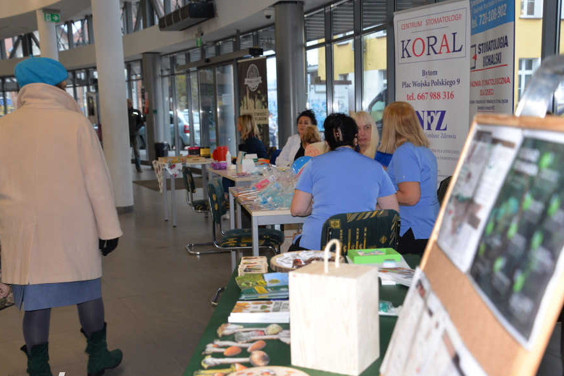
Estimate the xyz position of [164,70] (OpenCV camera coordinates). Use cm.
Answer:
(-350, -350, 1613)

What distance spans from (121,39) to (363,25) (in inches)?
139

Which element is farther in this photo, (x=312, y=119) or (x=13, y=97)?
(x=13, y=97)

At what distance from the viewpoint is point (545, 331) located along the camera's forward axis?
1.73ft

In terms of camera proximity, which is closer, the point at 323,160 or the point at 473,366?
the point at 473,366

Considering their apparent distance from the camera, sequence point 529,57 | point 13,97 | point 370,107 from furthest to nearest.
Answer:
point 13,97 > point 370,107 > point 529,57

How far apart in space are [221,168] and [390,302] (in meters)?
5.26

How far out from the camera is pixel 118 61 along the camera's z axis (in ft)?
26.1

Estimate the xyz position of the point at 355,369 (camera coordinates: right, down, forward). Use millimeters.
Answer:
(163, 403, 1174)

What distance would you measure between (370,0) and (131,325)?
5.59m

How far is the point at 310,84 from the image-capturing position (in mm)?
9185

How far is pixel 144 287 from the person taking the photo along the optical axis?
453 centimetres

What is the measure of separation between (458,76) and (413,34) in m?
0.66

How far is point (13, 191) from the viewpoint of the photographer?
7.91 feet

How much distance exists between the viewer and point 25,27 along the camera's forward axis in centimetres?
1626

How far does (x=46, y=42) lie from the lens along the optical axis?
1166cm

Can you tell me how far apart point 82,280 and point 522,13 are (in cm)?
385

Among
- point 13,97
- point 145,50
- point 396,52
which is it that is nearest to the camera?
point 396,52

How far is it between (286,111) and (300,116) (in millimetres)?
2540

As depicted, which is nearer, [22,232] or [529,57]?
[22,232]

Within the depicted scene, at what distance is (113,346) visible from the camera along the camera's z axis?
130 inches

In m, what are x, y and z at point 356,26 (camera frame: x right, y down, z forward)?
(1.08, -2.32, 7.73)

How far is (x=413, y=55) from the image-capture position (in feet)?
15.9
